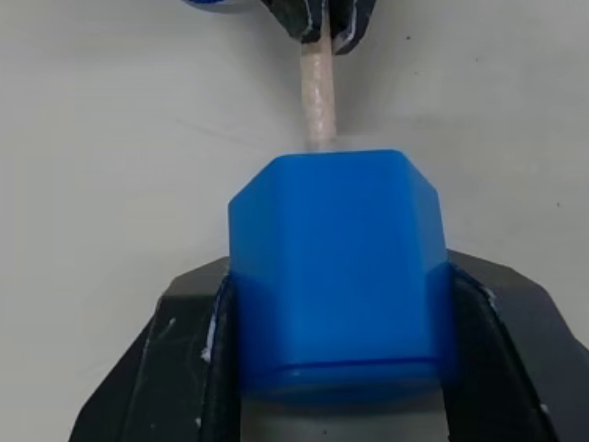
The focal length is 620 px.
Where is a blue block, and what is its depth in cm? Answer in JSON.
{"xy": [336, 274], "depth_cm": 7.9}
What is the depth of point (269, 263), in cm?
8.2
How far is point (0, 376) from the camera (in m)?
0.097
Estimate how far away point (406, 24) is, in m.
0.119
